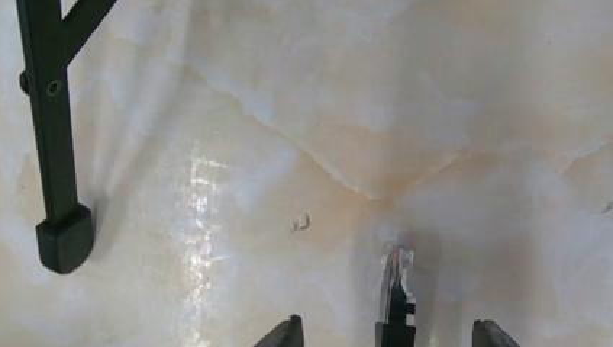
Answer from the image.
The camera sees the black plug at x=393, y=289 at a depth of one hundred seventy-four millimetres.
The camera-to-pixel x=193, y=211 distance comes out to one hundred ninety-eight millimetres.
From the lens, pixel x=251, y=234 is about one hundred ninety-three millimetres away.
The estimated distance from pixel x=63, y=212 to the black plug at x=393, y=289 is ninety-eight millimetres.
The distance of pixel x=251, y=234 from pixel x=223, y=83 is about forty-five millimetres.
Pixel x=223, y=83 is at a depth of one hundred ninety-one millimetres.
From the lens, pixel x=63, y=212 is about one hundred ninety-three millimetres away.
